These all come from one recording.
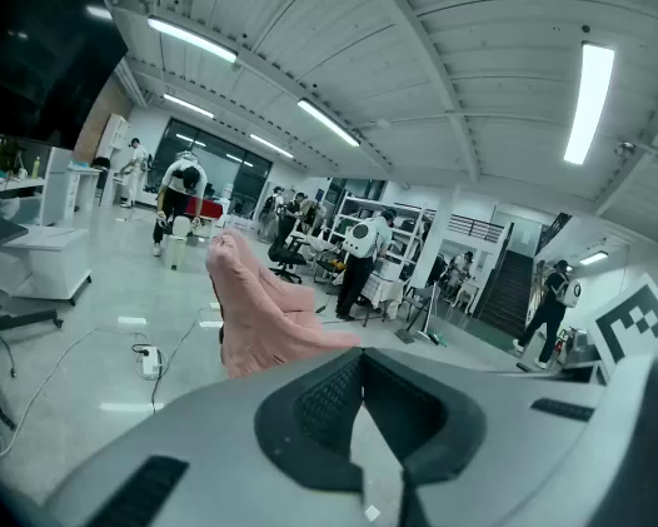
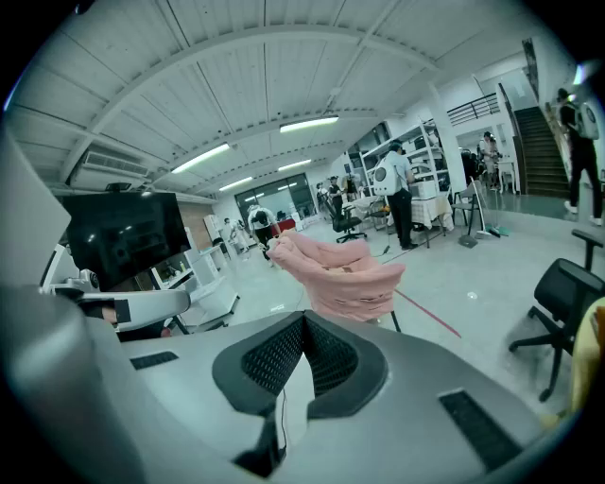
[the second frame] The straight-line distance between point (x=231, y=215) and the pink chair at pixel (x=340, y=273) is 5.61m.
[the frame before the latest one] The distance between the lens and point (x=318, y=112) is 2.19m.
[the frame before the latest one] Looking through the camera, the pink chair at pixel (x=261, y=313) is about 0.58m away.
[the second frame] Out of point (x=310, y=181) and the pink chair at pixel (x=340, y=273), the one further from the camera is point (x=310, y=181).
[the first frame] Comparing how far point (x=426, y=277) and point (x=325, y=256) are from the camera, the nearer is point (x=426, y=277).
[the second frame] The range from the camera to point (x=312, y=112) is 2.43m.
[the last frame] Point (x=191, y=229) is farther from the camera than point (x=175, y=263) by 1.57m.
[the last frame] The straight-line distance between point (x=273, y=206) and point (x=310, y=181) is 1.86m.
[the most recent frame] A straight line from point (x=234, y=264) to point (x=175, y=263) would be 1.97m long.
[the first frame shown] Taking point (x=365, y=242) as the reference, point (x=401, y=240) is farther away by 1.18m.
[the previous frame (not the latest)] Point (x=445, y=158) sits 2.58m from the camera.
